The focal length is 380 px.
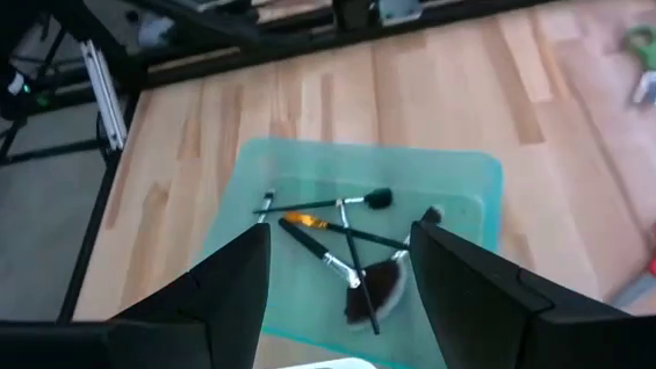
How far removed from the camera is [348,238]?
1.274 ft

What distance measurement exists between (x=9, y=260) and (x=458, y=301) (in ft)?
7.04

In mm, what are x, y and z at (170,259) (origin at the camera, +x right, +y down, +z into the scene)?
(-184, 87, 435)

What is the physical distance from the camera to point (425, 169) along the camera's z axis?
384mm

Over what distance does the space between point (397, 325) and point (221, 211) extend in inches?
8.36

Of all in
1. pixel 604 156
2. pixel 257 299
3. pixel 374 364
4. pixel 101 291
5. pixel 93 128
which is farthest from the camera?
pixel 93 128

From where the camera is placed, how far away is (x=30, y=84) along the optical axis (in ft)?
2.11

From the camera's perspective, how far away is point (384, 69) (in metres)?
0.50

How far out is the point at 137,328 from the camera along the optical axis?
0.131ft

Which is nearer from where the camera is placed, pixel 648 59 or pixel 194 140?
pixel 648 59

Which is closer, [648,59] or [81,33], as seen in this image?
[648,59]

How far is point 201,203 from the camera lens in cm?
46.2

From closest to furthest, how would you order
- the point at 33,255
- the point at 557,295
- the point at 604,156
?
the point at 557,295
the point at 604,156
the point at 33,255

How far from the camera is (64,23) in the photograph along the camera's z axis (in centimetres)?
47.8

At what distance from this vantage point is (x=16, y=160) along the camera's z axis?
77.32 inches

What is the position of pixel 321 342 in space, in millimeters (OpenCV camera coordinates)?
(-7, 147, 352)

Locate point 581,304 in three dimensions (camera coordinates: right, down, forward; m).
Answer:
(0.043, 0.020, 0.065)

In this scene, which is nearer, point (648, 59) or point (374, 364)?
point (374, 364)

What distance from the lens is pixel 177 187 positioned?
1.589ft

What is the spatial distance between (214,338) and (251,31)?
0.53 meters

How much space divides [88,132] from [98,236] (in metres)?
0.21

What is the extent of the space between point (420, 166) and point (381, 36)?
0.765 ft

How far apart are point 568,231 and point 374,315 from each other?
19.1cm
